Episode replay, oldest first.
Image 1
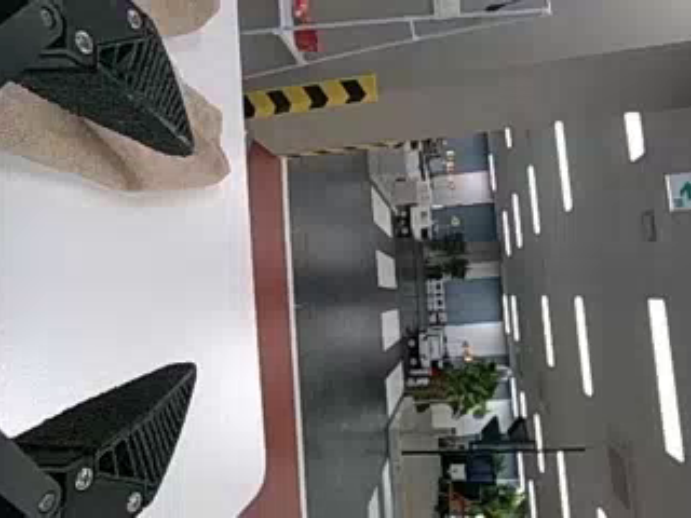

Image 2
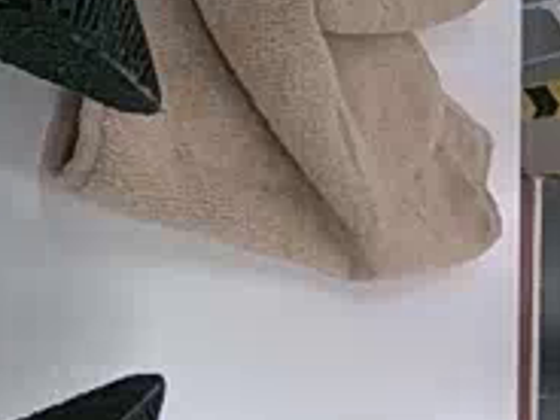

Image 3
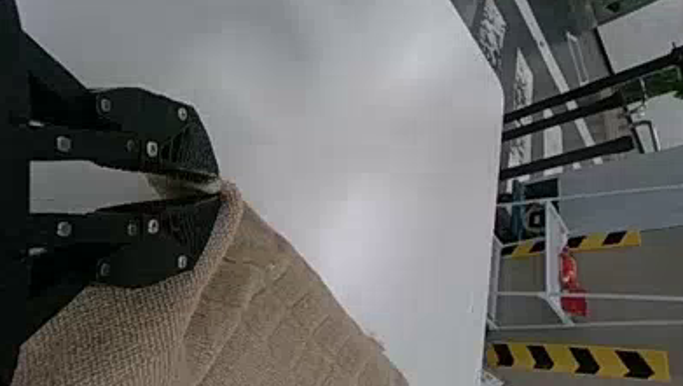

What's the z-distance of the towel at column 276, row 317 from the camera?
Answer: 0.28 m
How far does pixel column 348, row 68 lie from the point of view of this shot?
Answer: 0.42 m
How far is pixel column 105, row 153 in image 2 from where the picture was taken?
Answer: 0.27 m
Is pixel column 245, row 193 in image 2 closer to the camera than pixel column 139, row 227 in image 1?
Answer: yes
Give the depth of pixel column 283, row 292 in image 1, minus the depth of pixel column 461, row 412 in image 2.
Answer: 2.77 m
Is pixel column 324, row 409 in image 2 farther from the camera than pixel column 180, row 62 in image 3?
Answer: yes
